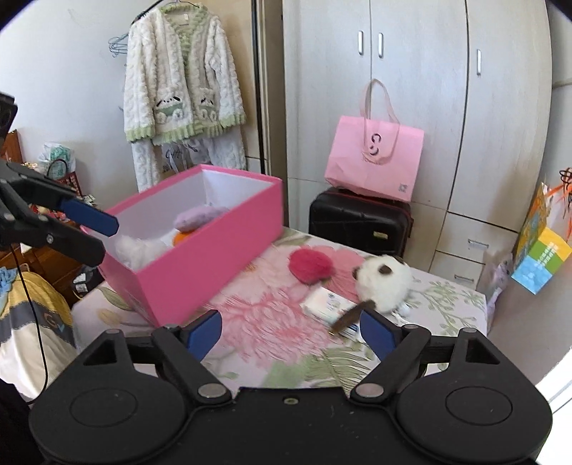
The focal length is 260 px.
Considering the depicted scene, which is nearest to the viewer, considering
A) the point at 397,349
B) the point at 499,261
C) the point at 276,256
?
the point at 397,349

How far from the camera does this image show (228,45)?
36.01 inches

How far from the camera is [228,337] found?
0.313 meters

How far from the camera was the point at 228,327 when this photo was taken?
1.070 feet

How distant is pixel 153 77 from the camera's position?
2.523 feet

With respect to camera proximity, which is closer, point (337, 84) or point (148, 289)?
point (148, 289)

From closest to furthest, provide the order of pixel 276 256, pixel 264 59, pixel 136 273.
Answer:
pixel 136 273 → pixel 276 256 → pixel 264 59

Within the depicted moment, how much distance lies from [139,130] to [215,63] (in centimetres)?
45.9

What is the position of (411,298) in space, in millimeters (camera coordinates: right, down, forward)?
(180, 66, 359)

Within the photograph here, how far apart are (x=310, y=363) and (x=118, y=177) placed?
5.332ft

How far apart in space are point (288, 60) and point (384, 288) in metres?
0.986

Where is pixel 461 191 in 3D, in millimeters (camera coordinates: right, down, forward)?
(647, -235, 833)

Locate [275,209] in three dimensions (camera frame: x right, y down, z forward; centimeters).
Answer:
(-2.4, -7.4, 44.8)

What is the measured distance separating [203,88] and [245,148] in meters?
0.417

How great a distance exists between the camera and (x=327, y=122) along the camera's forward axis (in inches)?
37.40

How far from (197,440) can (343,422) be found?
0.030m

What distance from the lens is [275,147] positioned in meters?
1.286

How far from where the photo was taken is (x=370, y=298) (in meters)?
0.314

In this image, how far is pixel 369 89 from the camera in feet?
2.627

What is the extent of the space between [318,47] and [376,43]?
221 millimetres

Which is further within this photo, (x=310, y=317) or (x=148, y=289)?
(x=310, y=317)

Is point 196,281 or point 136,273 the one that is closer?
point 136,273

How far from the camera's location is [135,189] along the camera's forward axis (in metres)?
1.474
